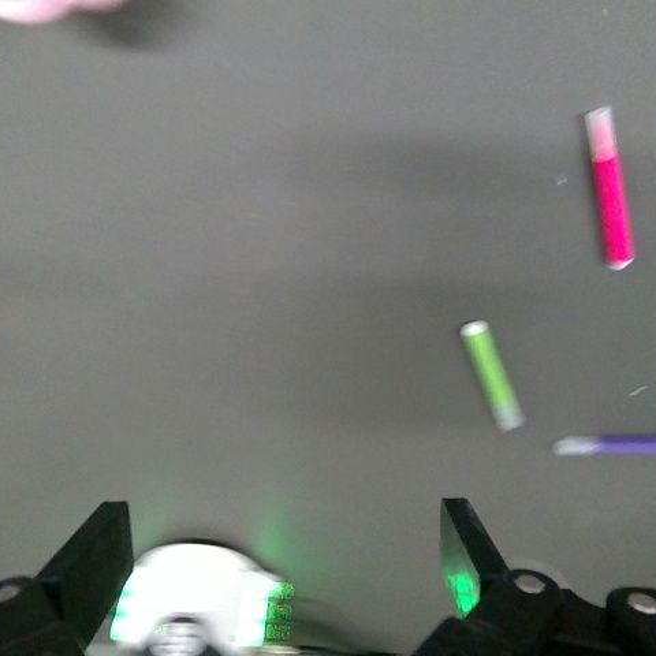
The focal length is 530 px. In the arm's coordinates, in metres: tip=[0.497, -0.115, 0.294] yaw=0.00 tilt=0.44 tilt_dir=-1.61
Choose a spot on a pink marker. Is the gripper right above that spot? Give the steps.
Pink marker: at (600, 123)
Going straight down, the gripper lands at: (313, 219)
Gap right in the image: about 0.210 m
Gap up in the image: about 0.072 m
Image right, in the arm's axes = (cos(yaw), sin(yaw)) = (cos(0.00), sin(0.00)) = (1.000, 0.000)
Image up, in the arm's axes = (-sin(yaw), cos(yaw)) = (0.000, 1.000)
Move = gap right * image right + gap up * image up = 0.210 * (1.000, 0.000) + 0.072 * (0.000, 1.000) = (0.210, 0.072) m
Target = tip + move = (0.497, -0.115) + (0.210, 0.072) = (0.707, -0.043) m
Distance to move = sqrt(0.210^2 + 0.072^2) = 0.222 m
Lined up (within 0.02 m)? 0.222 >= 0.02, so no
